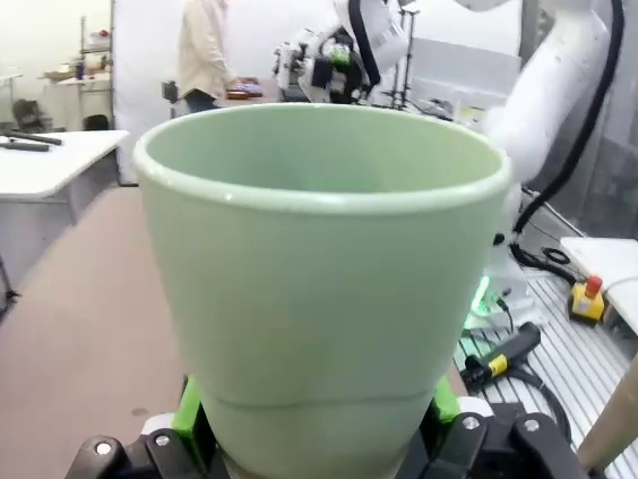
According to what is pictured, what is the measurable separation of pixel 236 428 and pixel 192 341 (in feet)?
0.09

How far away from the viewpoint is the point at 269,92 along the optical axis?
7.047 feet

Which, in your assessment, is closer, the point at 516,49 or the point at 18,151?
the point at 18,151

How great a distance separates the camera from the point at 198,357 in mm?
79

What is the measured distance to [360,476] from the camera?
97mm

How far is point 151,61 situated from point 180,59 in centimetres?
70.3

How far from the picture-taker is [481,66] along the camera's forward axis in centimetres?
195.1

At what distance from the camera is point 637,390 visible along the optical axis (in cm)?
38.2

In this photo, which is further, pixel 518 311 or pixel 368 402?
pixel 518 311

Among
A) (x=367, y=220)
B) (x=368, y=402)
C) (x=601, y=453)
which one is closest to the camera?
(x=367, y=220)

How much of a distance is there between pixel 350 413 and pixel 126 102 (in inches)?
134.44

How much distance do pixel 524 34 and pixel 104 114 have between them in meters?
4.01

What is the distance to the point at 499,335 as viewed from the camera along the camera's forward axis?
735mm

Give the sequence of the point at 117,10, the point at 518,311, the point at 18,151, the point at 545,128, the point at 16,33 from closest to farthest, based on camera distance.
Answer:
the point at 545,128 → the point at 518,311 → the point at 18,151 → the point at 117,10 → the point at 16,33

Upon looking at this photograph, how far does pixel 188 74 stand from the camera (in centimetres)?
232.0

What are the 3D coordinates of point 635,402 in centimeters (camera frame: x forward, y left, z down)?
(38.3, -40.4, 20.9)

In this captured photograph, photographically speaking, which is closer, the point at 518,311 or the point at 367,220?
the point at 367,220

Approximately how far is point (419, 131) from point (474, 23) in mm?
3533

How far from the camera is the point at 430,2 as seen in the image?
2831mm

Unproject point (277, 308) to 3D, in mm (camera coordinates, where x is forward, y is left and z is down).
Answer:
(63, 6, 11)

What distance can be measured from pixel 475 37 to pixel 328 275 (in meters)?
3.59

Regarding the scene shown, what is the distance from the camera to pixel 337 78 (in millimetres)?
634

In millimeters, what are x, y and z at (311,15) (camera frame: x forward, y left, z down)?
(2869, 58, -1740)
